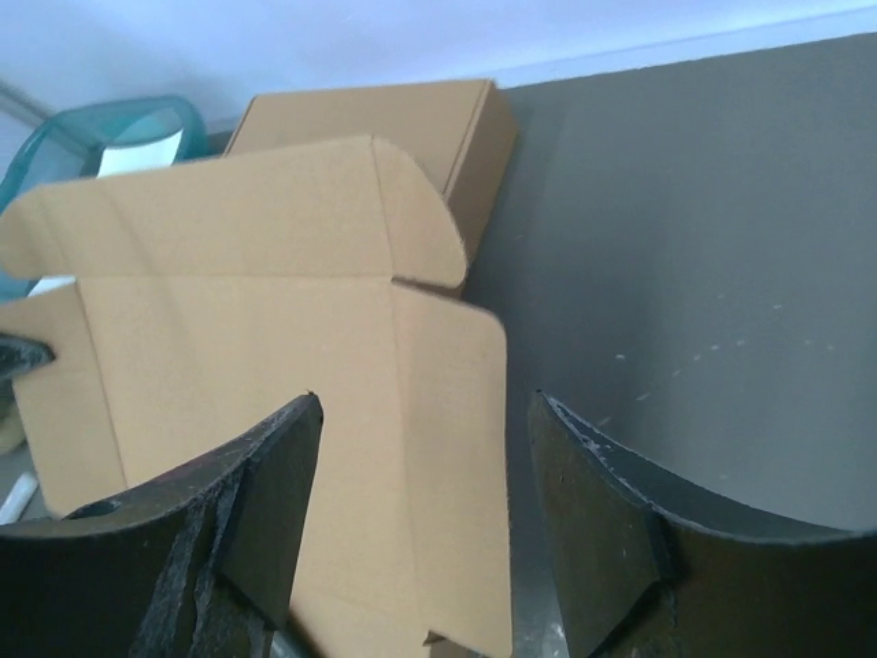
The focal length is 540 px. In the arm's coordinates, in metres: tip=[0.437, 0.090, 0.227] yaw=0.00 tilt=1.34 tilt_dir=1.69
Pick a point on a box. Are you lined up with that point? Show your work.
Box: pixel (458, 129)
Spot straight below the gripper: (582, 502)
Gap right in the image ≈ -0.043 m
Gap up in the image ≈ 0.247 m
Image right, in the arm's axes = (cos(yaw), sin(yaw)) = (cos(0.00), sin(0.00)) = (1.000, 0.000)
Image up, in the arm's axes = (-sin(yaw), cos(yaw)) = (0.000, 1.000)
Move = gap right · image right + gap up · image up = -0.043 · (1.000, 0.000) + 0.247 · (0.000, 1.000) = (-0.043, 0.247) m
Goal = tip + move = (0.437, 0.090) + (-0.043, 0.247) = (0.394, 0.337) m
Distance to move = √((-0.043)² + 0.247²) = 0.251 m
Lined up (within 0.02 m)? 0.251 ≥ 0.02, so no
